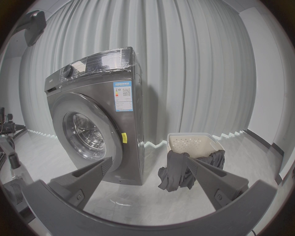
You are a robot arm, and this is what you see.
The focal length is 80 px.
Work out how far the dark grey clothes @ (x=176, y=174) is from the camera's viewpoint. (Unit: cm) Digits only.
38.3

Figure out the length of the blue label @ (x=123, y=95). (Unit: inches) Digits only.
4.3

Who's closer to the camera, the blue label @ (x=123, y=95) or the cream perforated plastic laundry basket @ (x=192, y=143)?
blue label

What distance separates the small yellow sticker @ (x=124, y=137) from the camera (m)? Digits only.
0.339

